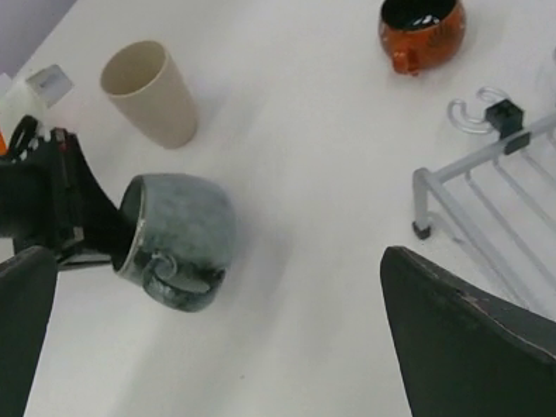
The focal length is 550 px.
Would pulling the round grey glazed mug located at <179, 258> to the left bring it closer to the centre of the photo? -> no
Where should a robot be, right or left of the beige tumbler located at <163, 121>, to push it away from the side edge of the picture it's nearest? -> left
